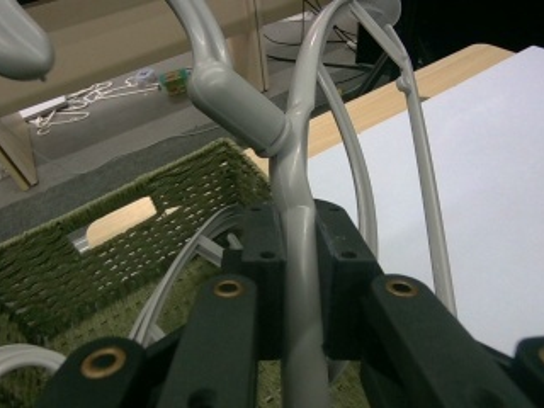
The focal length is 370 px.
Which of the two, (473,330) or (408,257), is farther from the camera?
(408,257)

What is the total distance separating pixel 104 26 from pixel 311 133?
1.173m

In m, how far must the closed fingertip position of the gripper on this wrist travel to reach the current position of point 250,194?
0.254

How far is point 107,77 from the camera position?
58.24 inches

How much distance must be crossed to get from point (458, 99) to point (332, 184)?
26.2 centimetres

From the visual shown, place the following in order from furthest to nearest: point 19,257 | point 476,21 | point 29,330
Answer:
1. point 476,21
2. point 29,330
3. point 19,257

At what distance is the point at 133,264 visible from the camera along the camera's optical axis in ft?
1.260

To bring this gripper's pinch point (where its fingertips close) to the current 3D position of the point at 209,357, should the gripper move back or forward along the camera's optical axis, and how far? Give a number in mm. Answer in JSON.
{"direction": "back", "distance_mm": 60}

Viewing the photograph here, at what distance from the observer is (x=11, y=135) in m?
1.519

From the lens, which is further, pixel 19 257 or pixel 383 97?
pixel 383 97

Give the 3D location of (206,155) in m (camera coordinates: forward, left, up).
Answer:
(0.359, 0.064, 0.047)

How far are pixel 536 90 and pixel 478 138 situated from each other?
15.2 centimetres

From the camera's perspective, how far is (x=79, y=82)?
56.35 inches

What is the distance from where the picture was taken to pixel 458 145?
1.624ft

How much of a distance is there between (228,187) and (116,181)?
4.287 ft

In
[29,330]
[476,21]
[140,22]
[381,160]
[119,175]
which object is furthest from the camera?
[119,175]

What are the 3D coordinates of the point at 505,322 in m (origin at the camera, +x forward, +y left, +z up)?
(0.332, -0.208, -0.105)

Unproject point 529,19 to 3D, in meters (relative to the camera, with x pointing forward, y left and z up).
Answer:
(1.085, -0.747, 0.536)

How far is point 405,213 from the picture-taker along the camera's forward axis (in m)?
0.427

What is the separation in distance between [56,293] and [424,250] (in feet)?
1.218

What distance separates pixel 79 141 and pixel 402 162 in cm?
171.3

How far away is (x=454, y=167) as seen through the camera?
0.469 meters

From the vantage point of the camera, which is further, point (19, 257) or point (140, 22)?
point (140, 22)

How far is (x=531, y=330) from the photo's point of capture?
32.5 centimetres

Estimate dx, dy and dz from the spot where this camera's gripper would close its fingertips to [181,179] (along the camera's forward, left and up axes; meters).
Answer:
(0.243, 0.095, 0.032)

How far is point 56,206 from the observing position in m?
1.468

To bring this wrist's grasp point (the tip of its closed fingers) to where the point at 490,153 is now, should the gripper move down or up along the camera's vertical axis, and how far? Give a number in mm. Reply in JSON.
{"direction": "up", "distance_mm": 72}
